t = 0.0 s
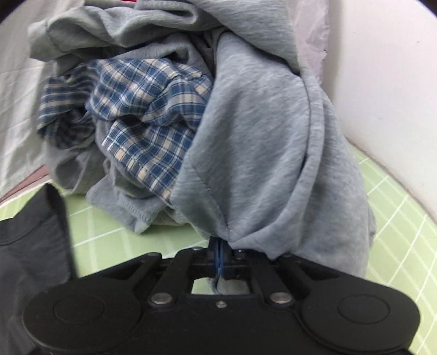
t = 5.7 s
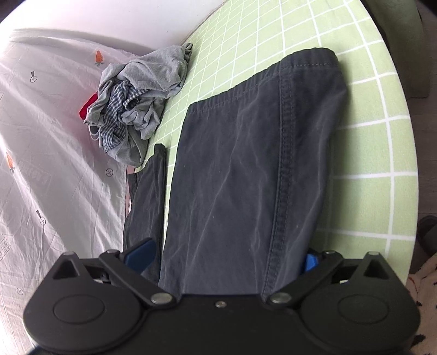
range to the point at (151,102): 44.9cm.
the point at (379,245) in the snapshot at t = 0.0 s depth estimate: 18.5cm.
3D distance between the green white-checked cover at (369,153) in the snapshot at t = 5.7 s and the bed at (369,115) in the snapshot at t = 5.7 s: 3.0cm.
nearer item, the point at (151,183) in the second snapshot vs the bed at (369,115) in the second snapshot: The bed at (369,115) in the second snapshot.
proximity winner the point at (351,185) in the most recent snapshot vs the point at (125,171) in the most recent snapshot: The point at (351,185) in the most recent snapshot.
